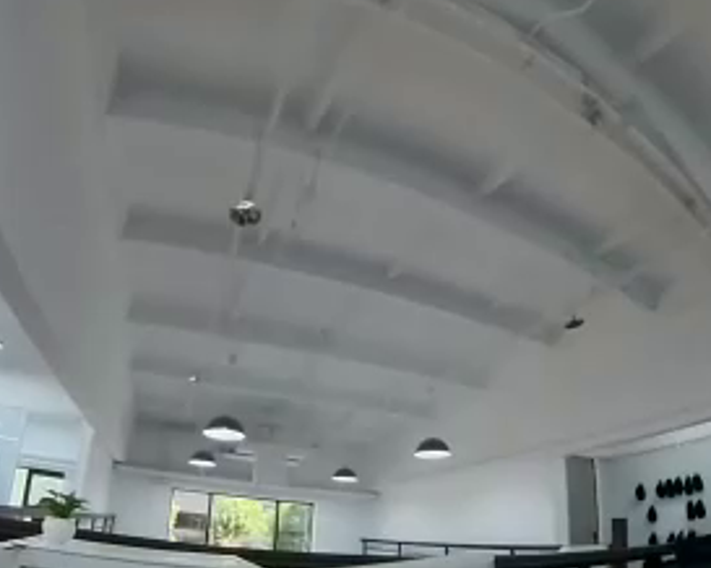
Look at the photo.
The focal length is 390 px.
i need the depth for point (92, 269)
2.82 metres

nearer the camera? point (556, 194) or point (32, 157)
point (32, 157)

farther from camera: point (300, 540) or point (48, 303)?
point (300, 540)

